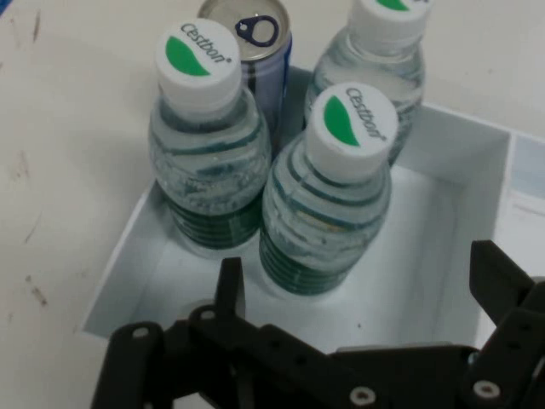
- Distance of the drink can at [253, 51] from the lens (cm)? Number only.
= 25.4
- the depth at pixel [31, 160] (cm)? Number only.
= 37.5
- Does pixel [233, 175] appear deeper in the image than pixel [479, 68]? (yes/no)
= No
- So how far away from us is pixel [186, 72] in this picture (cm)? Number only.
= 18.9
